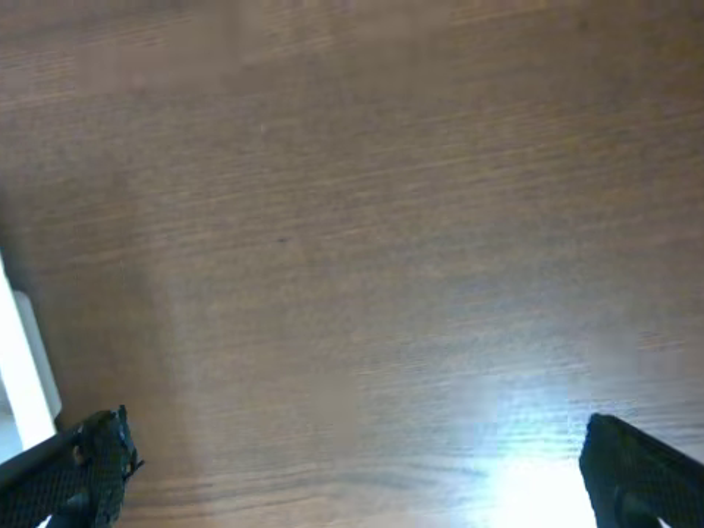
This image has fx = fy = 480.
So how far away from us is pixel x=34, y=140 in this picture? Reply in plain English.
About 297 mm.
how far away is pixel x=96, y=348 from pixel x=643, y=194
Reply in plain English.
Approximately 356 mm.
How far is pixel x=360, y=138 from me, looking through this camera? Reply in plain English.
288 mm.
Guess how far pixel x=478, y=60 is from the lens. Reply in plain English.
280 mm, roughly.
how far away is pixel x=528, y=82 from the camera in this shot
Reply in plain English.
The camera is 280 mm from pixel x=528, y=82.
